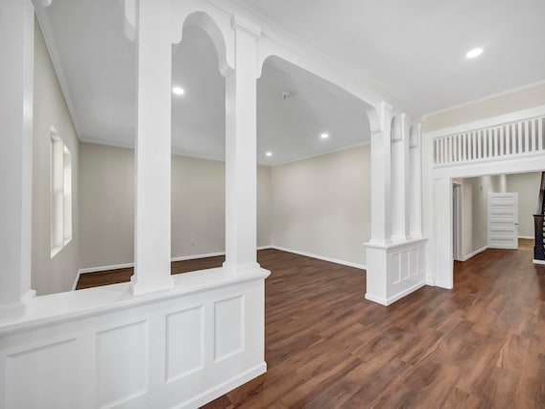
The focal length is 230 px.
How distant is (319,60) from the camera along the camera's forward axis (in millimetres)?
2335

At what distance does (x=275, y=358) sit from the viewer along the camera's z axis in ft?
6.60

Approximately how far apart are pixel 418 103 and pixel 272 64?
251cm

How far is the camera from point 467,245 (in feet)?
19.2

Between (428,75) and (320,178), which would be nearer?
(428,75)

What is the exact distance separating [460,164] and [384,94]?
1.68 m

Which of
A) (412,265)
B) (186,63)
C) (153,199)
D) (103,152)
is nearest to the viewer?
(153,199)

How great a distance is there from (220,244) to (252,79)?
5398 millimetres

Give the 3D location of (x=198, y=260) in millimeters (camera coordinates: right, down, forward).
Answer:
(-1916, 1438, 5900)

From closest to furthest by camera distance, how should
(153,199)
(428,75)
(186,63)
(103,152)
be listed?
(153,199)
(186,63)
(428,75)
(103,152)

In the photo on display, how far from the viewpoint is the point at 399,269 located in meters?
3.34

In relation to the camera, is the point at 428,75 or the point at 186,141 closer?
the point at 428,75

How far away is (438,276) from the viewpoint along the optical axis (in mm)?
3819

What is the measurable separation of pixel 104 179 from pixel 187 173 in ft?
5.92

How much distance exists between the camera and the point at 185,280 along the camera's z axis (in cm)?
155

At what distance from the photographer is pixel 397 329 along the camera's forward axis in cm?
251

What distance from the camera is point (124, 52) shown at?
2118 millimetres

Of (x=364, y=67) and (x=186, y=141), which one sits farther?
(x=186, y=141)

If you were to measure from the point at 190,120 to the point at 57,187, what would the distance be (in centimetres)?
202

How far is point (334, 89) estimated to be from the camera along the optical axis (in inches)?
102

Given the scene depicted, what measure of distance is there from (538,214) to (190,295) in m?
8.00

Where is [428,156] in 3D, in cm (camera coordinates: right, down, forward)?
(259, -81, 392)

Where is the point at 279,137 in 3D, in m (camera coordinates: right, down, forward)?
(0.14, -1.36, 4.74)
